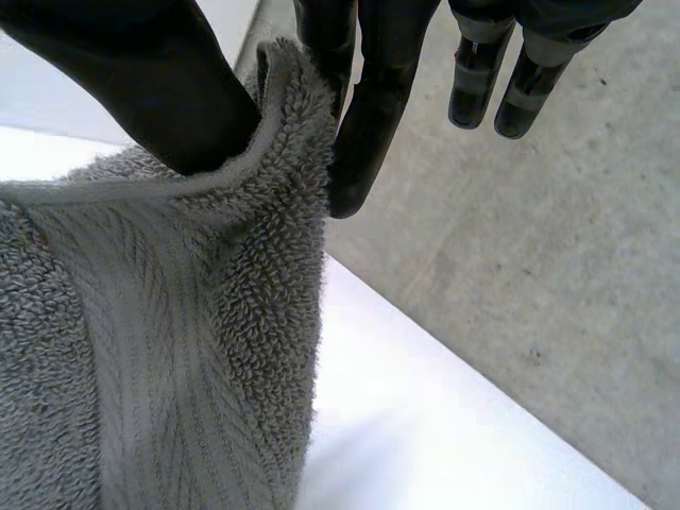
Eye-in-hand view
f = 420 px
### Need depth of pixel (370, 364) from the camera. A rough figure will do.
52 centimetres

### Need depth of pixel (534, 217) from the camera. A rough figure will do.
59 centimetres

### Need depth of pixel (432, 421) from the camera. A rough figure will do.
48 centimetres

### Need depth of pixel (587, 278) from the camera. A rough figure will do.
56 centimetres

